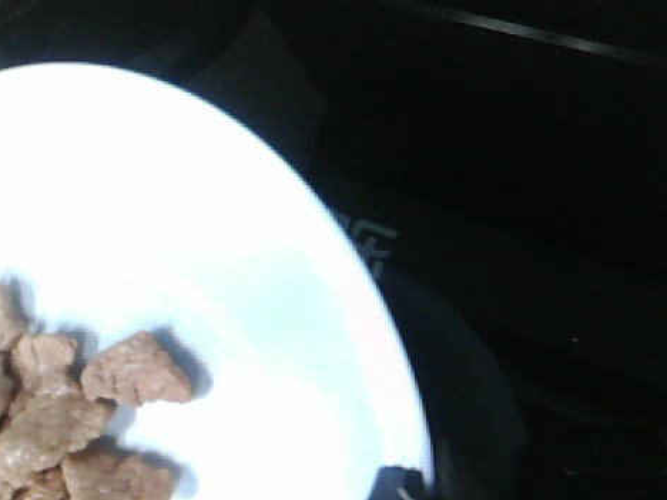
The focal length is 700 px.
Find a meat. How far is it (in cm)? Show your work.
Pixel: (136, 373)
Edge pixels: (82, 375), (175, 364)
Size in pixels = sqrt((175 - 82)**2 + (375 - 364)**2) = 94 px
Physical size ~ 2.1 cm
Distance = focal length * physical size / size in pixels = 700 * 2.1 / 94 = 15.6 cm
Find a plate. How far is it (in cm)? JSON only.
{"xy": [126, 202], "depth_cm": 14.1}
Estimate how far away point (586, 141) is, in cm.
18.6
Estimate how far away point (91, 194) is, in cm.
14.3
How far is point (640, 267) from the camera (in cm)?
17.8
